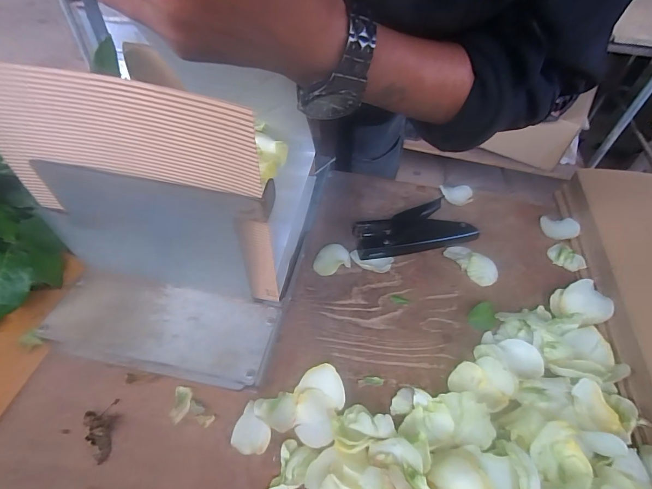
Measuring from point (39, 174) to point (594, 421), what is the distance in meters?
0.509

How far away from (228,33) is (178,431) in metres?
0.315

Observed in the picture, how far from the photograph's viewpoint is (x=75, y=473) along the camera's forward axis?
0.966ft

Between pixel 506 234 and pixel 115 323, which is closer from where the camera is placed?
pixel 115 323

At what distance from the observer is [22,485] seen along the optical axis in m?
0.291

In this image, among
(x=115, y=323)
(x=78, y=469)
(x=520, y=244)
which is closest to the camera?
(x=78, y=469)

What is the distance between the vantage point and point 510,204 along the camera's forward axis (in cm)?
51.6

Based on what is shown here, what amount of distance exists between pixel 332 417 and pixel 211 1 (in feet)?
1.033

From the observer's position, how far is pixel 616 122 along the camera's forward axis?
106.8 centimetres

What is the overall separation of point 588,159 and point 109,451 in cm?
143.9

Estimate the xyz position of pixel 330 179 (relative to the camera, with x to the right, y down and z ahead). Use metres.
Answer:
(0.007, -0.097, 0.536)

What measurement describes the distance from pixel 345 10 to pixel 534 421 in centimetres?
33.9

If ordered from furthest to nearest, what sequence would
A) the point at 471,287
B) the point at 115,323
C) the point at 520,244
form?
the point at 520,244 → the point at 471,287 → the point at 115,323

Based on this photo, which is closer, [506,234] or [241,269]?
[241,269]

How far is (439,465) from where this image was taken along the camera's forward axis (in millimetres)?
291

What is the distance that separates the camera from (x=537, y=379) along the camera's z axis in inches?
13.08

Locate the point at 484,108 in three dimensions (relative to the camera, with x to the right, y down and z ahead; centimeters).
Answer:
(12.0, -10.3, 27.0)

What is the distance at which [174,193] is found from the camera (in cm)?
27.7

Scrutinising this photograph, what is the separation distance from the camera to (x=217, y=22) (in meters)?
0.177

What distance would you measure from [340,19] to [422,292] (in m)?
0.303

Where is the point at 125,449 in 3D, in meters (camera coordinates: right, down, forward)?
(-0.171, 0.175, 0.306)

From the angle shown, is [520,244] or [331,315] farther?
[520,244]

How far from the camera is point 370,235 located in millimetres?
444
